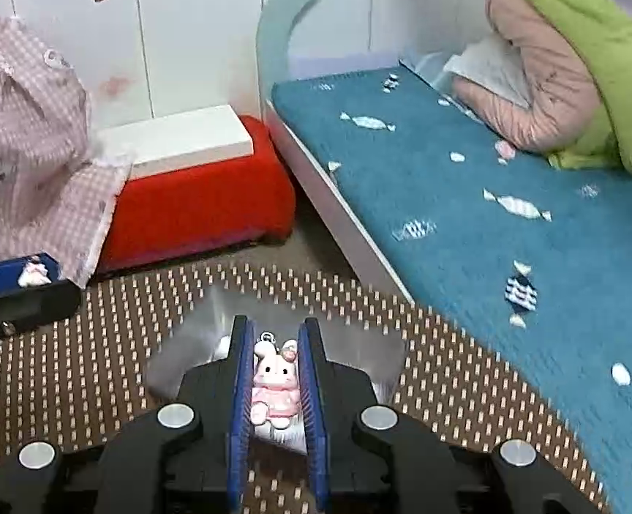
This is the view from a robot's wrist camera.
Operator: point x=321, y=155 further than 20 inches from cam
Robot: Yes.
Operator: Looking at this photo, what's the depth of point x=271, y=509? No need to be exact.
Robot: 10 inches.
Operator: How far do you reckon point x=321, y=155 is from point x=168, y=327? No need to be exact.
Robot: 34 inches.
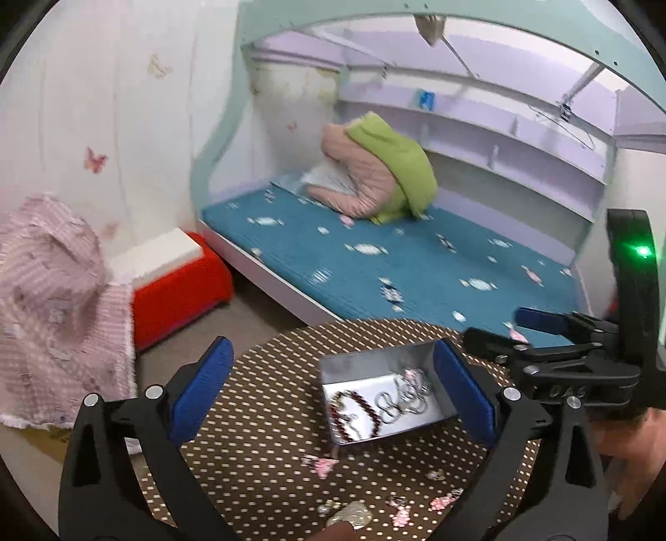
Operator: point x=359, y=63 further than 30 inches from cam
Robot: Yes.
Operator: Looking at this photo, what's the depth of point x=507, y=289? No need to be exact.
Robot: 36 inches.
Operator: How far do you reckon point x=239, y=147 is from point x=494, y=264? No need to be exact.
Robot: 59 inches.
